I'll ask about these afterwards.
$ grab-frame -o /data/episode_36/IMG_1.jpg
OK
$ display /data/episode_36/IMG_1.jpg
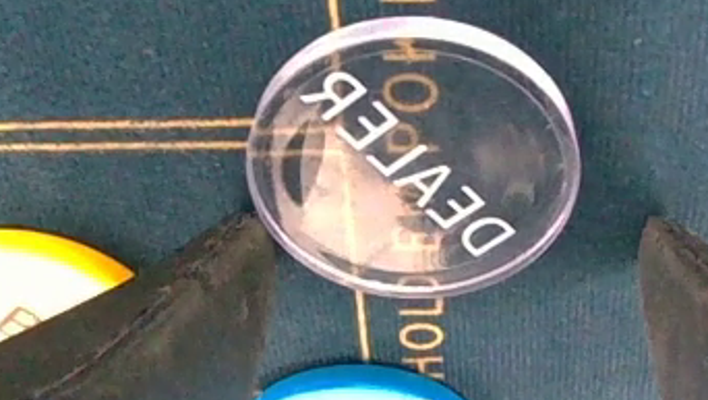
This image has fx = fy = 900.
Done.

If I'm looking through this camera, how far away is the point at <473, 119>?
5.2 in.
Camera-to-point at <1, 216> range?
It's about 6.1 in away.
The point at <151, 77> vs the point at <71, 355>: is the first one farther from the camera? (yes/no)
yes
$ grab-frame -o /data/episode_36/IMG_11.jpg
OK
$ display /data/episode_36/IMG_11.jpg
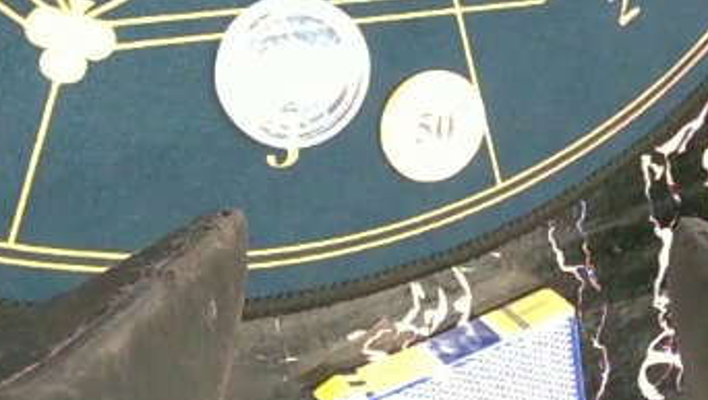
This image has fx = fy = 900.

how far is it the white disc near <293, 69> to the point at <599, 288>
Estimated: 6.9 in.
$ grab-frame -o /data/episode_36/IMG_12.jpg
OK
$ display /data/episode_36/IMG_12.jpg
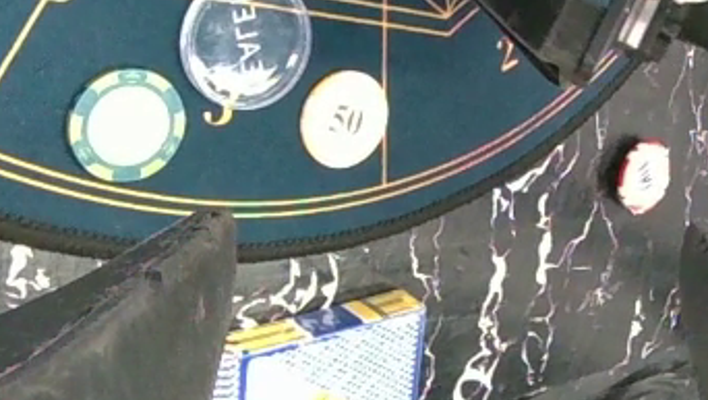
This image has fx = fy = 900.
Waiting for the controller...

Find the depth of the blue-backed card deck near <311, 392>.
It's roughly 15.2 in from the lens.
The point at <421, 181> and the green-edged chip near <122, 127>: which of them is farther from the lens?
The point at <421, 181>, I'd say.
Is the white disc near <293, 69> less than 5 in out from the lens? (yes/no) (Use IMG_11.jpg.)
no
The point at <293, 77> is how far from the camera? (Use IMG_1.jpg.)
The camera is 5.1 in from the point at <293, 77>.
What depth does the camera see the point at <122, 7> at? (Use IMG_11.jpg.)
About 10.6 in.
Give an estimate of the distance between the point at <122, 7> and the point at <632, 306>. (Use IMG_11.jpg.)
My estimate is 9.9 in.
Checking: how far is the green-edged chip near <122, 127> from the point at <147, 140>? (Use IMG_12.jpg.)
0.4 in
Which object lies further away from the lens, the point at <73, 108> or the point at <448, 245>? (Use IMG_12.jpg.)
The point at <448, 245>, by depth.
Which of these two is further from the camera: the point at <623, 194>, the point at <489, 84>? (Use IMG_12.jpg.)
the point at <623, 194>
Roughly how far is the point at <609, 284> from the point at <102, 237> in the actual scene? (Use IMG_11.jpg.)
~8.4 in
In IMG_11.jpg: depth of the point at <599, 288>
Its depth is about 15.1 in.
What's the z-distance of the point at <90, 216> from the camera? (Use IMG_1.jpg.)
Estimated at 6.0 in.
